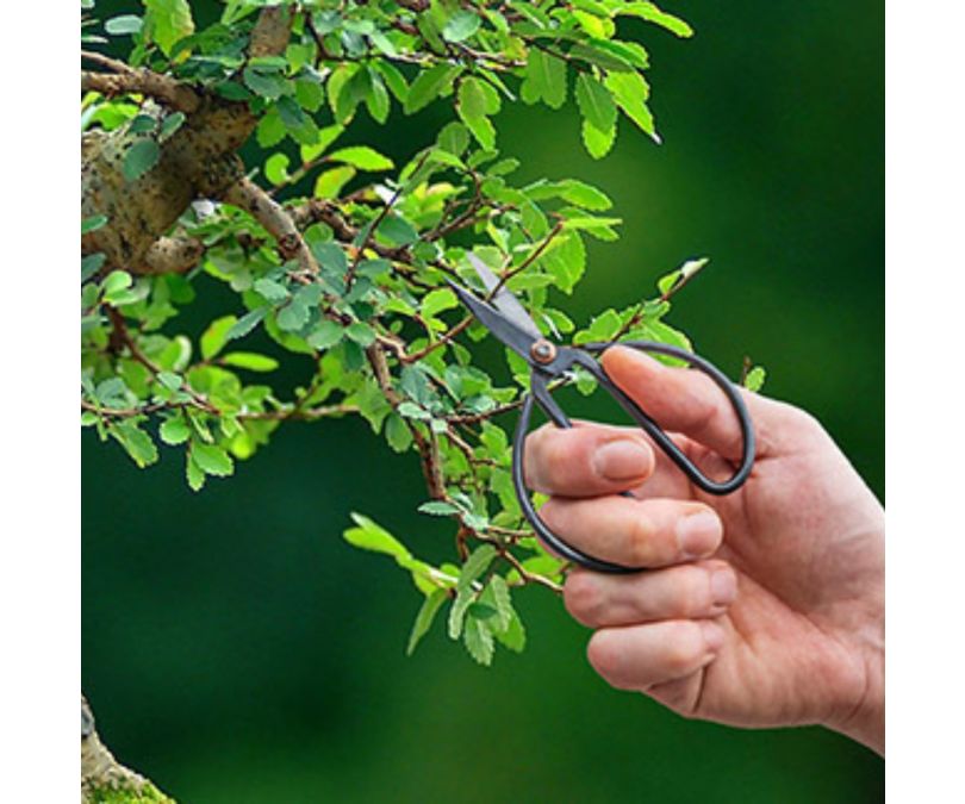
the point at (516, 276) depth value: 71.8 cm
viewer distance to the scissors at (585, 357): 70.0 cm
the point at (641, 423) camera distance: 70.8 cm
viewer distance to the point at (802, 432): 75.5 cm
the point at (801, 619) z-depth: 76.9 cm
